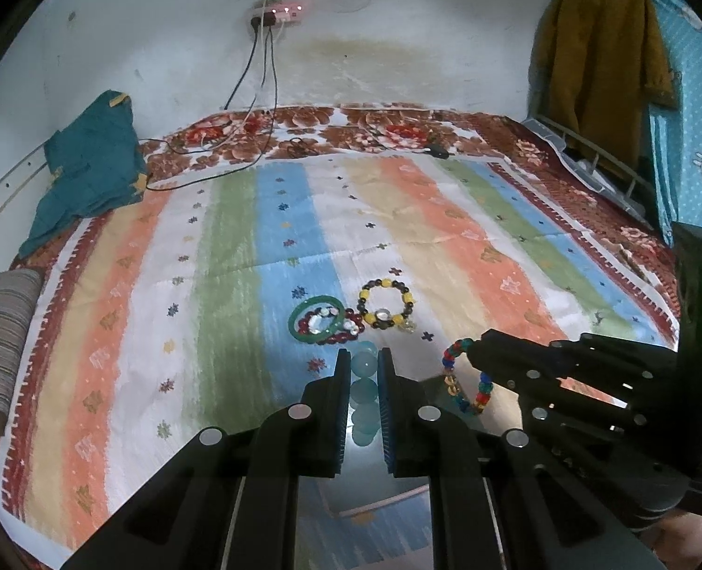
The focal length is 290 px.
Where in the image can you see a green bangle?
(314, 318)

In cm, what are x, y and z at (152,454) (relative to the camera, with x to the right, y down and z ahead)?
(-21.1, 17.5, 20.8)

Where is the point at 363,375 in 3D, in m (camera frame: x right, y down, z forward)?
(0.005, 0.037, 0.114)

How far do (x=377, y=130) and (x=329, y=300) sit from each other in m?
0.706

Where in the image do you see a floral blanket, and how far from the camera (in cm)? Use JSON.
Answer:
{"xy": [358, 135], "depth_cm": 81.8}

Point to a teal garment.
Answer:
[91, 167]

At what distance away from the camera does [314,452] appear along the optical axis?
2.58 inches

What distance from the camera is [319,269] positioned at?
0.420 meters

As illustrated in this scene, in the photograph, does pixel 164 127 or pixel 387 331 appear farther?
pixel 164 127

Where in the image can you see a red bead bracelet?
(343, 333)

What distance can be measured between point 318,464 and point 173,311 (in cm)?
37.0

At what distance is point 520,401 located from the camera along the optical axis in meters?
0.111

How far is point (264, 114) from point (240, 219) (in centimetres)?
57.2

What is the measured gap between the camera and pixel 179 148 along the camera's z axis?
0.722m

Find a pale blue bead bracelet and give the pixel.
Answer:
(364, 368)

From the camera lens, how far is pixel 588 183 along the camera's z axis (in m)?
0.804

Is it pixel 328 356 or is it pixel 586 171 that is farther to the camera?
pixel 586 171

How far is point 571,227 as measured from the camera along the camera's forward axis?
59.5 cm

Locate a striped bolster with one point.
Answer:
(4,340)

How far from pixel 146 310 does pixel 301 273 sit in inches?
9.67

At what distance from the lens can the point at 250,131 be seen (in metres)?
0.807

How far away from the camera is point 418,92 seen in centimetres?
91.6

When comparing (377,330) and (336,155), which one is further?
(336,155)
